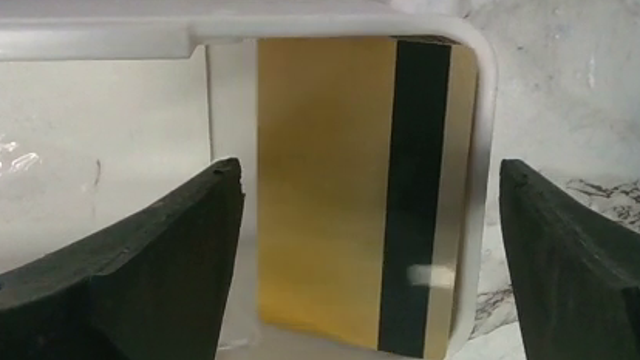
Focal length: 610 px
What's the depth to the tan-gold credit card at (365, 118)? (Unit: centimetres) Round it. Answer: 14 centimeters
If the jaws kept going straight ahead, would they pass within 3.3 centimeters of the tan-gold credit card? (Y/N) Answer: Y
